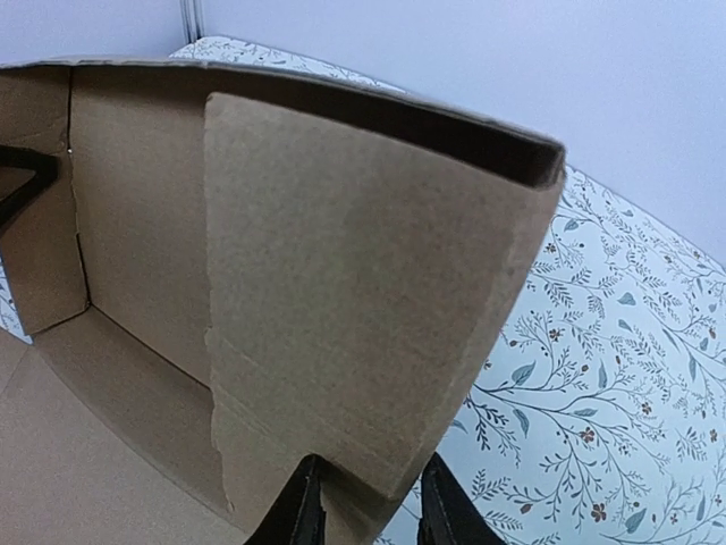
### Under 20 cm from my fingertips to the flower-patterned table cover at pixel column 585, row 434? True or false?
false

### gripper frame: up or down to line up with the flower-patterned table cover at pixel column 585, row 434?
down

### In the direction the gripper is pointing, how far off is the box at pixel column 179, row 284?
approximately 9.9 cm

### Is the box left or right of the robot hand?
left

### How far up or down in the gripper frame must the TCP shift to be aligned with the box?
up 0.5 cm

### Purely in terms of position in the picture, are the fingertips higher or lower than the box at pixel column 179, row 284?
lower

